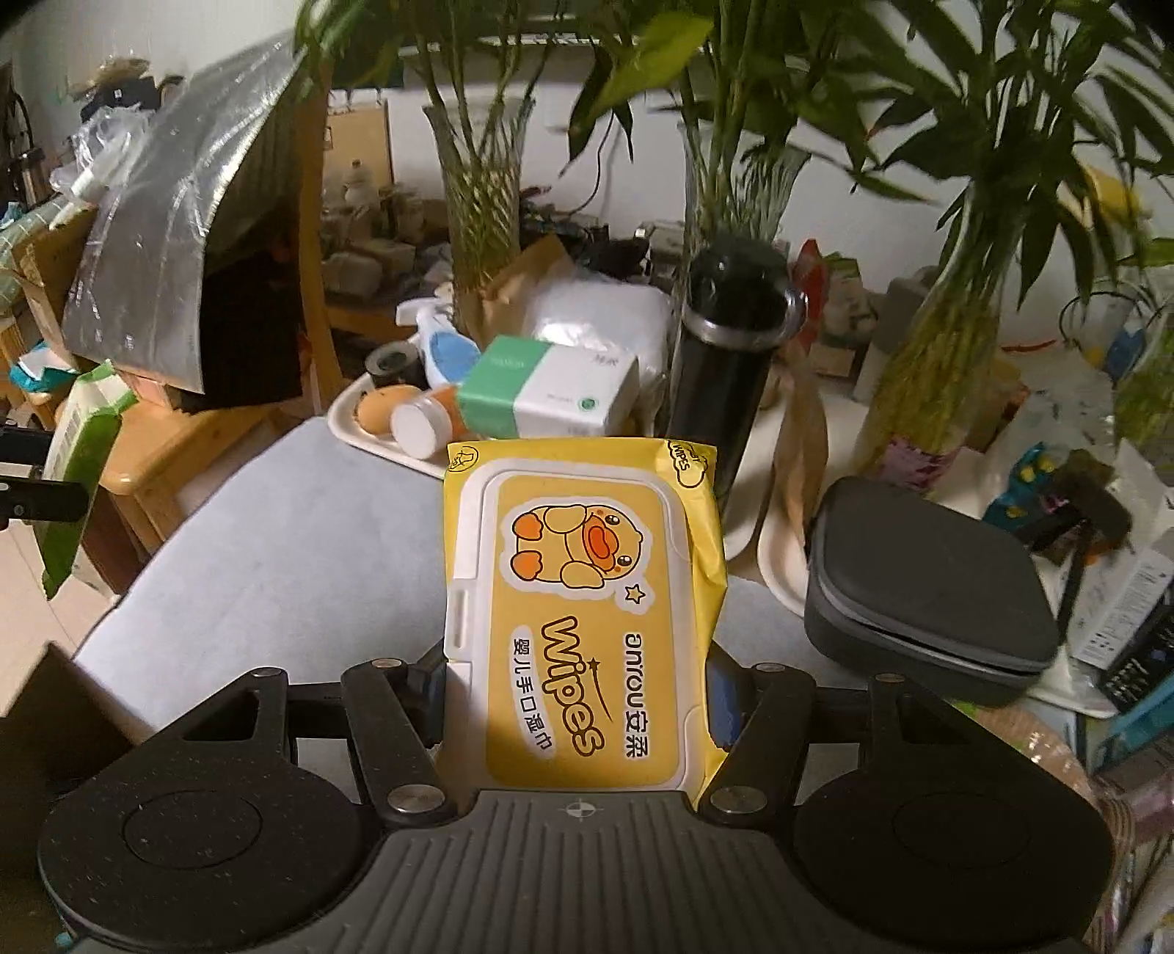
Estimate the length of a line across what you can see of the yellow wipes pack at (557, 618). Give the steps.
Actual span ≈ 6.0 cm
Edges: (446, 617), (715, 620)
Span in the image = √((715 − 446)² + (620 − 617)²) = 269 px
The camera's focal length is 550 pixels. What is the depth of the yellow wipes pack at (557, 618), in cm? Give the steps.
Distance = focal length × actual span / span in the image = 550 × 6.0 / 269 = 12.3 cm
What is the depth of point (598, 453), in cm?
14.2
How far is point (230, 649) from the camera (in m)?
0.36
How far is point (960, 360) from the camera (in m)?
0.38
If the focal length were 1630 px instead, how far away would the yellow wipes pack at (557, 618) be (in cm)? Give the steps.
Distance = focal length × actual span / span in the image = 1630 × 6.0 / 269 = 36.4 cm
